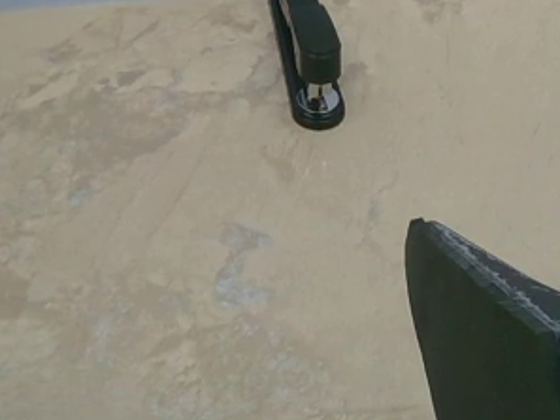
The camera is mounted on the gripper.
Estimate how far from the lens the spot at (183, 78) is.
about 53.6 centimeters
Estimate how far from the lens the spot at (464, 176) is.
about 47.7 centimeters
Estimate how far from the lens the spot at (474, 328) is.
about 11.5 centimeters
